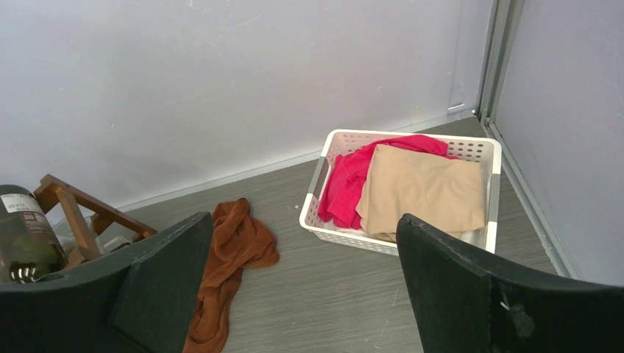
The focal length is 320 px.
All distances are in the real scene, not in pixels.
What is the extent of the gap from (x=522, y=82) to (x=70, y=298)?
0.61 metres

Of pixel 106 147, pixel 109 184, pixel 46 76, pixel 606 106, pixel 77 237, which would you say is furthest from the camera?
pixel 109 184

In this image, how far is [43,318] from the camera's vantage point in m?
0.06

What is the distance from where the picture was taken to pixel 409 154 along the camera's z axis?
51.4 centimetres

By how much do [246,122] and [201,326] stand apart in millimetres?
389

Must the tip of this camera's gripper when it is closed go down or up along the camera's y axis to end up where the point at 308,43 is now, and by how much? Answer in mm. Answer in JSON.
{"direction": "up", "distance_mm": 238}

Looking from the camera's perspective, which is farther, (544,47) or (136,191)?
(136,191)

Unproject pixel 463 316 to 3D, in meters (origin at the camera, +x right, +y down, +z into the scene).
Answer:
(0.042, 0.037, 0.085)

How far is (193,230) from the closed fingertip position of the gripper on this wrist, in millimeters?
48

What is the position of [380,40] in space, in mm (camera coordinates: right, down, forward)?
(118, -227, 513)

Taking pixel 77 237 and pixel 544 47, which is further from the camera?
pixel 77 237

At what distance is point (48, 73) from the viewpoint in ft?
1.69

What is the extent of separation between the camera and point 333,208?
1.837ft

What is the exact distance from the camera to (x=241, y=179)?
0.75m

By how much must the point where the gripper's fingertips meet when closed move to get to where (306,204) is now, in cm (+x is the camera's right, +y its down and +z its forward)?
(0.0, 2.5, 41.0)

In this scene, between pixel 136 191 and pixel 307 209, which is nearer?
pixel 307 209

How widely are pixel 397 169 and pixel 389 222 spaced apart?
0.280 ft

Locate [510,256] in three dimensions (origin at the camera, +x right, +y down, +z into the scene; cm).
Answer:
(31.7, 11.9, 49.5)

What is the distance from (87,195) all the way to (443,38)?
0.69 meters

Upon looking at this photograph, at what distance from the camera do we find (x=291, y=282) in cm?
58.5

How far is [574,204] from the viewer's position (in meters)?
0.44

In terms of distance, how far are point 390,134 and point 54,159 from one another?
71.0cm

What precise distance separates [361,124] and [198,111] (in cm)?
33.1

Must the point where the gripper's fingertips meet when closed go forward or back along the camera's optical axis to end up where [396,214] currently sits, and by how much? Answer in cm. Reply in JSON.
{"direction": "forward", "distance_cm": 32.8}

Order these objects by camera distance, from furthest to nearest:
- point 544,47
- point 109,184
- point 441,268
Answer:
point 109,184 → point 544,47 → point 441,268

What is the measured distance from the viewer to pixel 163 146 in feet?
2.23

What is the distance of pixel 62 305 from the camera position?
2.34 inches
